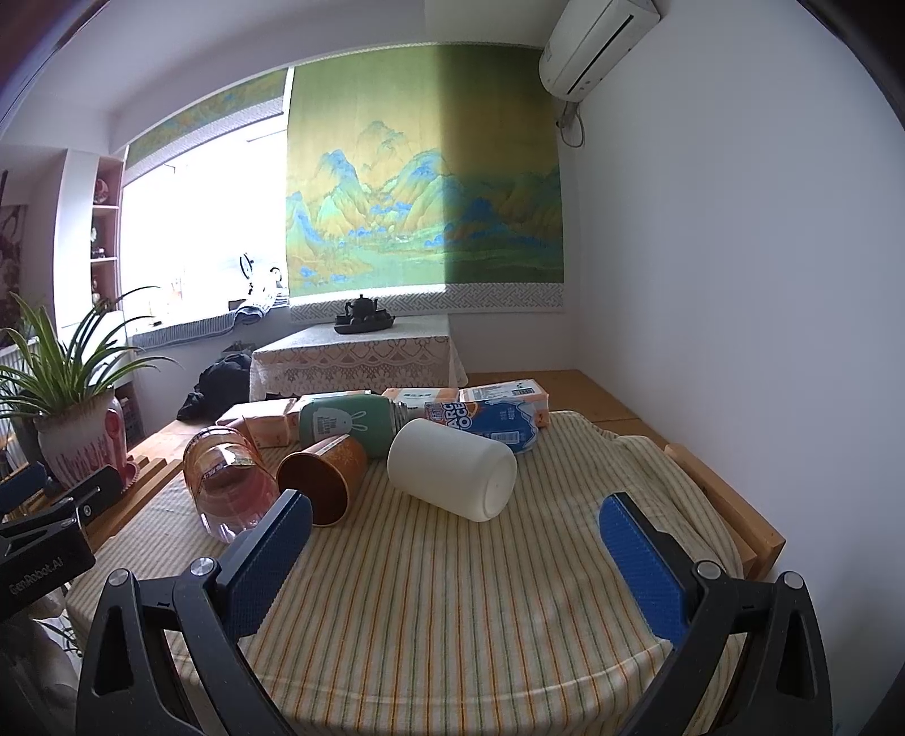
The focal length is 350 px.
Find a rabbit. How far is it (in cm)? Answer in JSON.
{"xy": [345, 425], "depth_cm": 36.6}
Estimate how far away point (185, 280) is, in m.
2.237
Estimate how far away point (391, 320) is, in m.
1.386
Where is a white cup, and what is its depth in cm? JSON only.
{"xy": [453, 477], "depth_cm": 26.5}
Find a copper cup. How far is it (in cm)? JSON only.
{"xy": [324, 477], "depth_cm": 29.6}
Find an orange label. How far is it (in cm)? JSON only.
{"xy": [229, 490], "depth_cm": 23.3}
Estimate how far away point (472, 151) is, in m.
1.490
